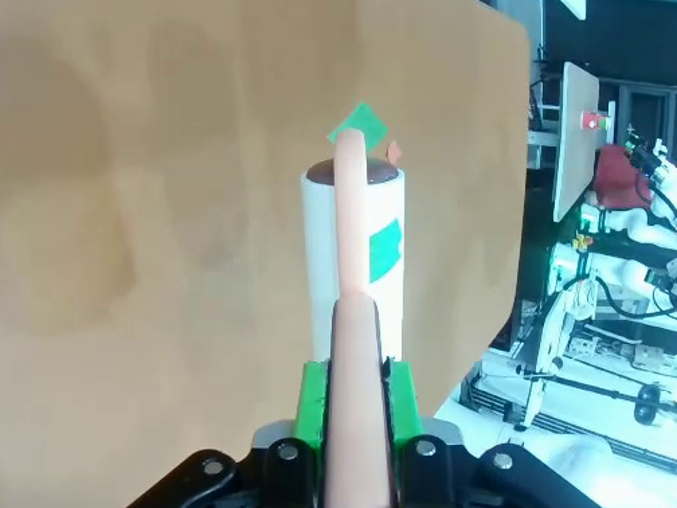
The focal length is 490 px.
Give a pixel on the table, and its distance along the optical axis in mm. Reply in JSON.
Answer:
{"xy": [125, 200], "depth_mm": 240}

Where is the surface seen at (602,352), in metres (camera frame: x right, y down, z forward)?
(2.546, 0.950, 4.164)

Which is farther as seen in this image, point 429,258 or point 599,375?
point 599,375

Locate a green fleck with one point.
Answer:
(356, 122)

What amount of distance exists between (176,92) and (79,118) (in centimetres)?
6.2

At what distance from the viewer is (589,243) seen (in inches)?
87.60

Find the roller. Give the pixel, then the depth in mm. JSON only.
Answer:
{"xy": [353, 241], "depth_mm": 173}

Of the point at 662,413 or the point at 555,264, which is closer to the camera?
the point at 555,264

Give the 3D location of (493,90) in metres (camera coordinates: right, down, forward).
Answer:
(0.233, -0.247, 0.682)

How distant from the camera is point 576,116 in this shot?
68.74 inches

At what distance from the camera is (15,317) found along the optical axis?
19.5cm

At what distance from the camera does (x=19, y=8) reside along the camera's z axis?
0.549 feet

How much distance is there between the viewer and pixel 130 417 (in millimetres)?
259

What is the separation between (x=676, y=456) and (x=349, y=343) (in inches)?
163.11

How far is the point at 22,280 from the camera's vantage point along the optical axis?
0.645ft

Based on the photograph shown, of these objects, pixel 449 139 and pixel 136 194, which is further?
pixel 449 139

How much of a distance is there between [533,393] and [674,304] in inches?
50.87

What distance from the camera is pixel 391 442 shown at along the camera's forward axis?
116 millimetres

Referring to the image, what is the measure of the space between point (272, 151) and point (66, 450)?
23.0 cm

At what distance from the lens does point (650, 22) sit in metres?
3.353
